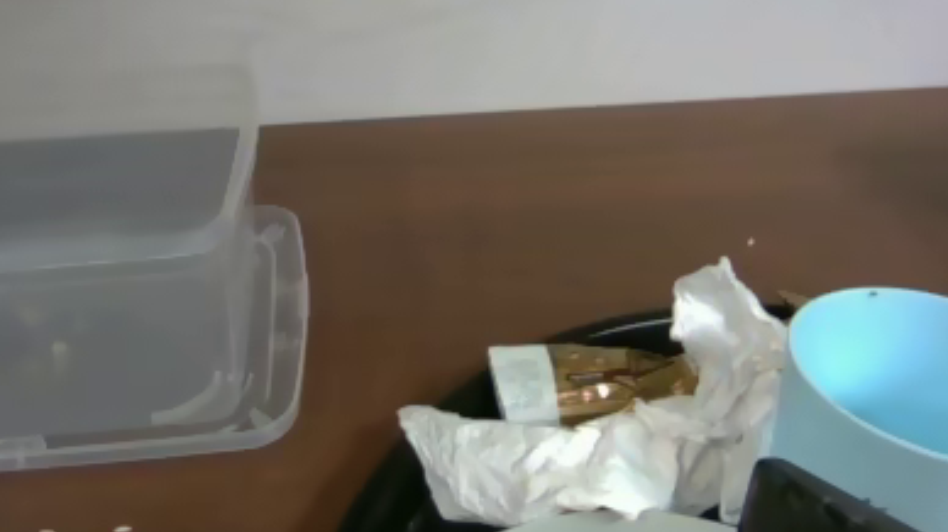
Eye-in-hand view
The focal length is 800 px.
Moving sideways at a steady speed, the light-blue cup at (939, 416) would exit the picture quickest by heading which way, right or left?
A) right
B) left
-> A
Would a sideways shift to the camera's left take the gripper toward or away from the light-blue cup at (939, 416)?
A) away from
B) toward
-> A
